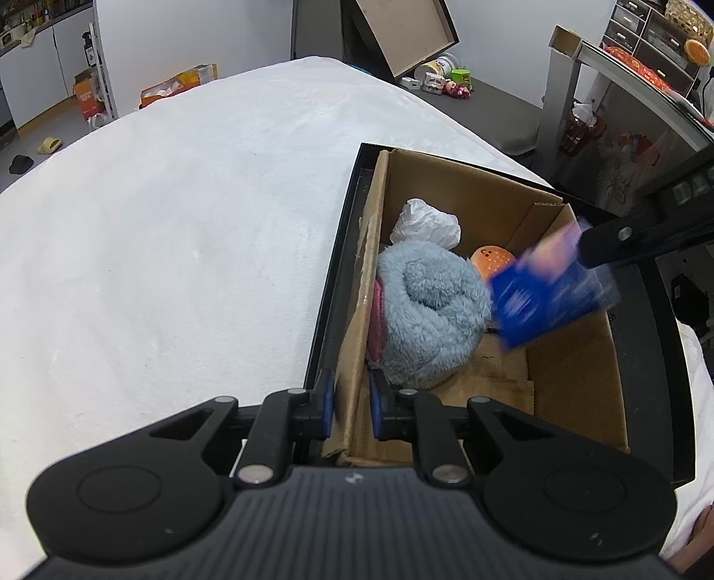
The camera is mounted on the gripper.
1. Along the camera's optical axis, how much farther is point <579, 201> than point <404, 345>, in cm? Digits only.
15.8
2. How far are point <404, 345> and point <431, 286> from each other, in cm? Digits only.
3.8
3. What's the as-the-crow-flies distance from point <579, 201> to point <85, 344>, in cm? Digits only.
55.1
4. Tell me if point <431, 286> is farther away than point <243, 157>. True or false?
false
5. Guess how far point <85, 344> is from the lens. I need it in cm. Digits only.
21.0
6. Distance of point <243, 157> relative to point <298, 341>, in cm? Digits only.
25.6
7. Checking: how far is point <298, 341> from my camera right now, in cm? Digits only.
23.9
